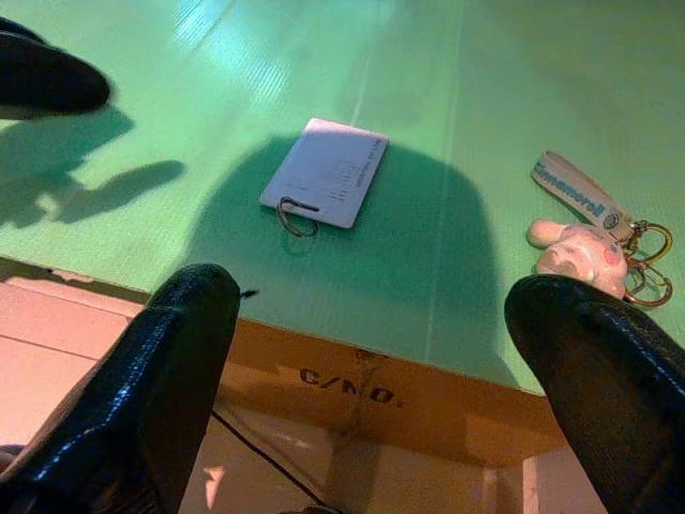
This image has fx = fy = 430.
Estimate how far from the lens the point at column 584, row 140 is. 25.1 centimeters
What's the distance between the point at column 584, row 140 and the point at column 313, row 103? 16.0 centimeters
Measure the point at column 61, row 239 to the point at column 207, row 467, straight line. 65.2 centimeters
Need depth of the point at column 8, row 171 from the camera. 21.4 centimeters
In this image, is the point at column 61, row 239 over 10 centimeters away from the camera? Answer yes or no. Yes
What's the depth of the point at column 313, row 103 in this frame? 26.2 centimeters
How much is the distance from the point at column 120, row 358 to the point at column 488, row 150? 22.6 centimeters
